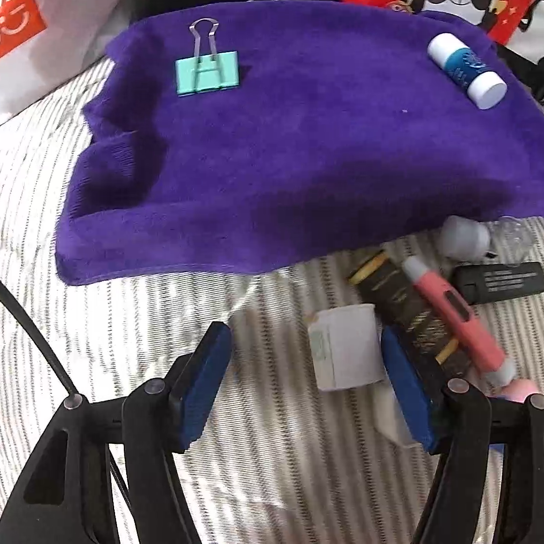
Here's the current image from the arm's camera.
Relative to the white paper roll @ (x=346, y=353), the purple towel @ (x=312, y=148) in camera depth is farther.
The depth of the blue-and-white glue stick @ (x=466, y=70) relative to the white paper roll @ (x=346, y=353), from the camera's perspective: farther.
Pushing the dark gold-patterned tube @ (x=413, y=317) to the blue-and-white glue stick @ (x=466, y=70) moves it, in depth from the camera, farther
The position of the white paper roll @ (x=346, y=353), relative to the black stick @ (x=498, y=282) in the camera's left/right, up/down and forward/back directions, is 91 mm left, 21 mm down and 32 mm back.
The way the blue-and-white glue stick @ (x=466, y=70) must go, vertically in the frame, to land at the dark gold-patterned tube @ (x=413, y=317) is down.
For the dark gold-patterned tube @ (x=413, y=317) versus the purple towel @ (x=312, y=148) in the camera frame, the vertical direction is down.
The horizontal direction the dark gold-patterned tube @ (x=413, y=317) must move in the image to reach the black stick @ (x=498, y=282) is right.
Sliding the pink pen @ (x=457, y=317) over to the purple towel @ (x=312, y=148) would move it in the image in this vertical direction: up.
